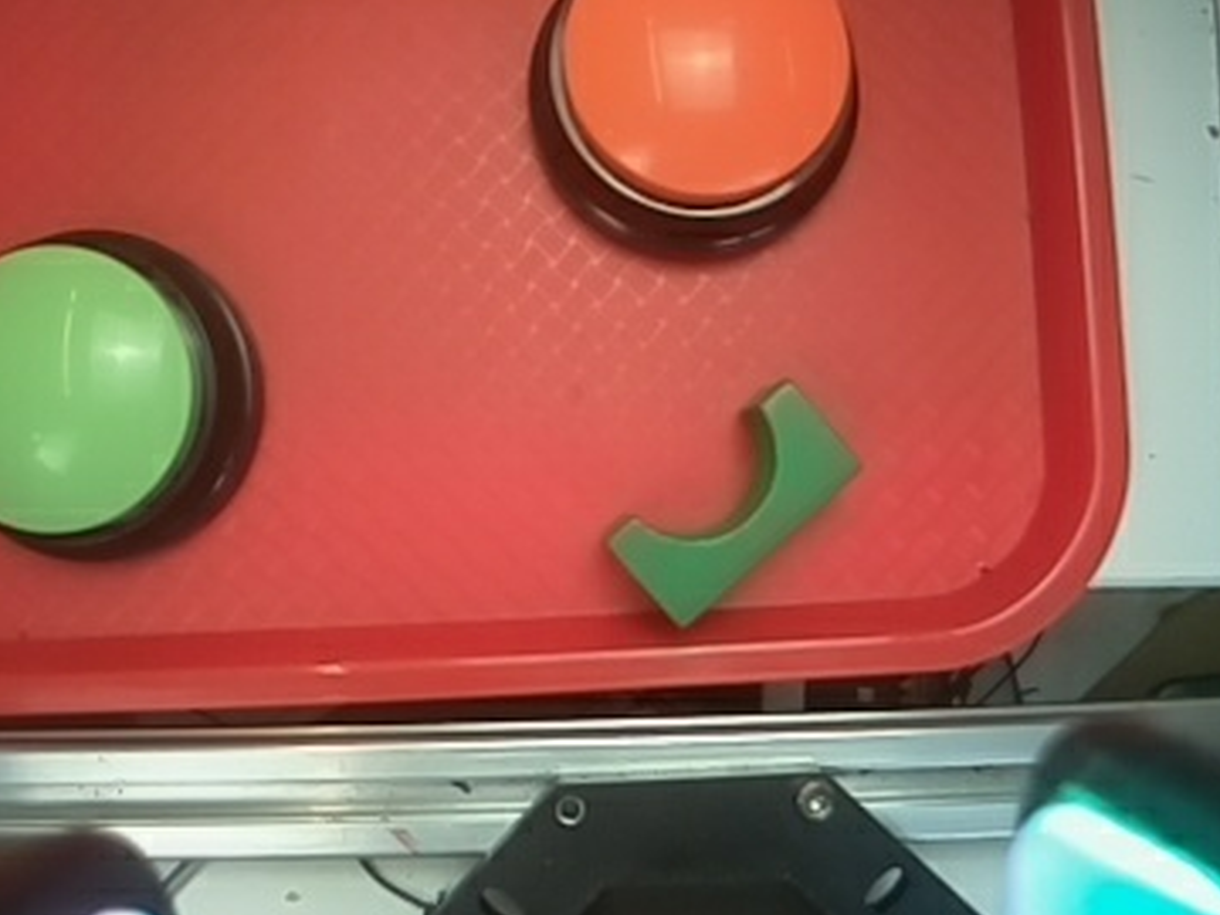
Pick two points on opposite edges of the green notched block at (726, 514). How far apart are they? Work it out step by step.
True size ≈ 6.3 cm
Edges: (644, 589), (827, 423)
Apparent size = sqrt((827 - 644)^2 + (589 - 423)^2) = 247 px
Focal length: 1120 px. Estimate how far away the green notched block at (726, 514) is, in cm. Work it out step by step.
Depth = focal length * true size / apparent size = 1120 * 6.3 / 247 = 28.6 cm
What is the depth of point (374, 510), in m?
0.30
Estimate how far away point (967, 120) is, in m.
0.31
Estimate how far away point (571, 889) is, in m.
0.27
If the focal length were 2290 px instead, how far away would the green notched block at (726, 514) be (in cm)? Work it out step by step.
Depth = focal length * true size / apparent size = 2290 * 6.3 / 247 = 58.4 cm
